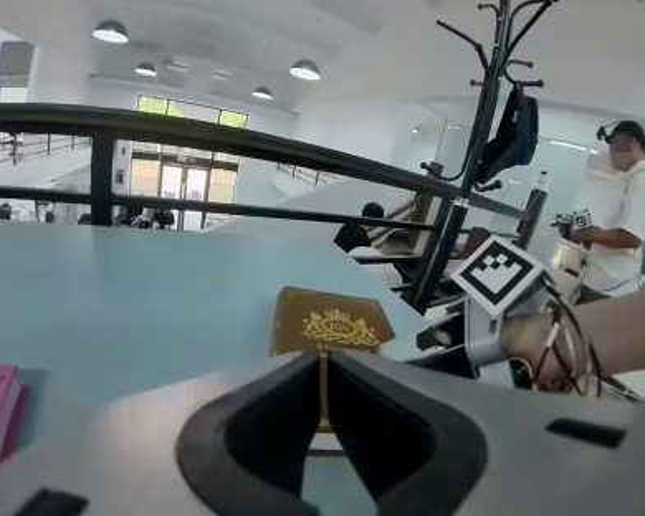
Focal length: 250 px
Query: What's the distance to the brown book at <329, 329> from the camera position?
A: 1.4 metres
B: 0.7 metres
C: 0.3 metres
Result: C
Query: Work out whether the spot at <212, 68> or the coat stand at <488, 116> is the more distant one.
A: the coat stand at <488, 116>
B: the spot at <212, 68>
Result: B
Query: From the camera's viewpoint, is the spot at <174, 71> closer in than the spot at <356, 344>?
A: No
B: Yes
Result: A
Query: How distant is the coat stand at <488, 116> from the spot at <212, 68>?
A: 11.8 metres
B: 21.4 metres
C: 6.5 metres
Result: C
